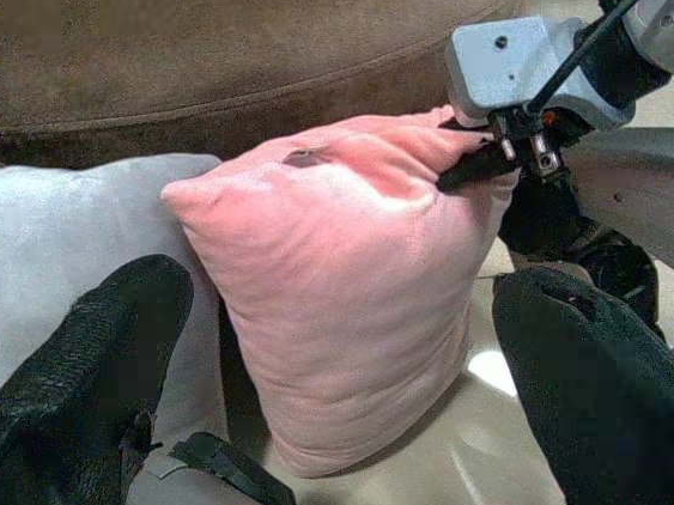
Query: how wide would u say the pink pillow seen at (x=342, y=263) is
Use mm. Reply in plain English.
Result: The pink pillow seen at (x=342, y=263) measures 222 mm across.
